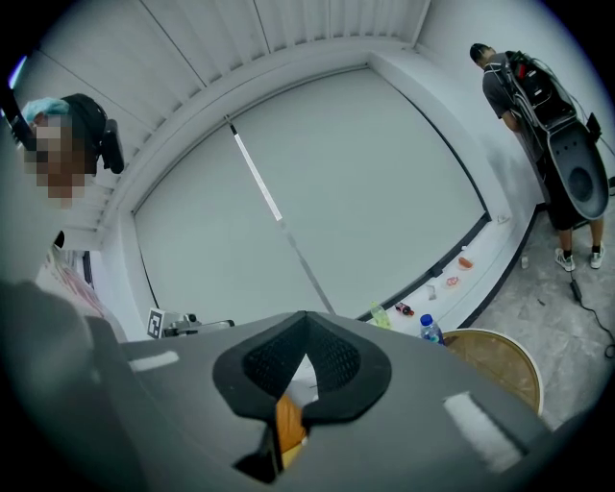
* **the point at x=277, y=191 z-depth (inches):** 39
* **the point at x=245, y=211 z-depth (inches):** 40
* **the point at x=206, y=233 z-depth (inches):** 41
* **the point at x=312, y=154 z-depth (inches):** 39
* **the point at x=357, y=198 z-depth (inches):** 37
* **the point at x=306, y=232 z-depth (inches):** 38
